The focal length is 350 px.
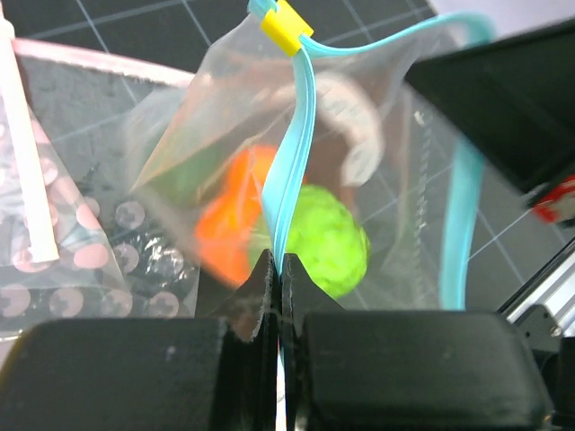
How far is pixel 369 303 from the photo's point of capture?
371 millimetres

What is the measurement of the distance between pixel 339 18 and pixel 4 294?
1.560 ft

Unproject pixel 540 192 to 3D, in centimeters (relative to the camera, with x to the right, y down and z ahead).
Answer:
(8.7, -0.9, 12.0)

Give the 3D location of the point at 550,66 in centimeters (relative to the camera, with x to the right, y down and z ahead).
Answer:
(9.5, -5.5, 12.6)

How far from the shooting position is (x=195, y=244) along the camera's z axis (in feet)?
1.109

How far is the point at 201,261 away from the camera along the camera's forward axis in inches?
13.27

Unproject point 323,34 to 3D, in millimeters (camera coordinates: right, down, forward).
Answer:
(45, -233, 447)

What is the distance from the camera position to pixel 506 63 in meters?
0.137

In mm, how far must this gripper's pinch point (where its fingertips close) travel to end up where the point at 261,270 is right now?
34

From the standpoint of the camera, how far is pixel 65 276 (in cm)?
28.7

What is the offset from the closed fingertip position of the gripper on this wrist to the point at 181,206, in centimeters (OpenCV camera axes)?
(-10.0, -2.9, 19.2)

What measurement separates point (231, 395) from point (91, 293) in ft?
1.019

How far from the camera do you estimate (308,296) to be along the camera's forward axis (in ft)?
0.307

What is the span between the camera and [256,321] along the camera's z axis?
0.249 ft

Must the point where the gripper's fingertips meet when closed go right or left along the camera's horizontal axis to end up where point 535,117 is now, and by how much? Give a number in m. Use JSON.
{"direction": "right", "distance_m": 0.095}

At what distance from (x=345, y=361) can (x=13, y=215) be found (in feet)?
1.123

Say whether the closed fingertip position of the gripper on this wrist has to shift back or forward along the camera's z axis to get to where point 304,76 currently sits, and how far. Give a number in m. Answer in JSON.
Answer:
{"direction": "back", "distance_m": 0.031}

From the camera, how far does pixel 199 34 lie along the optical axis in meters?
0.396

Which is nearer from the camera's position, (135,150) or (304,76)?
(304,76)

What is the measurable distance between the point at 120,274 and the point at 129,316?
38mm

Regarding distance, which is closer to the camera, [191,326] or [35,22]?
[191,326]

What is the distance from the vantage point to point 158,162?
1.131 feet

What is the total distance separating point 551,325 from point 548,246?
107 millimetres

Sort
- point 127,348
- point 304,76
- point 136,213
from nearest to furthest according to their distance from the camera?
point 127,348, point 304,76, point 136,213

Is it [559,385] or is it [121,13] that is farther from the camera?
[121,13]

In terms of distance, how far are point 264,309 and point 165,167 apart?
291 mm

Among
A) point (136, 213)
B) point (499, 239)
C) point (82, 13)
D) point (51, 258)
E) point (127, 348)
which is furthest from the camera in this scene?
point (499, 239)
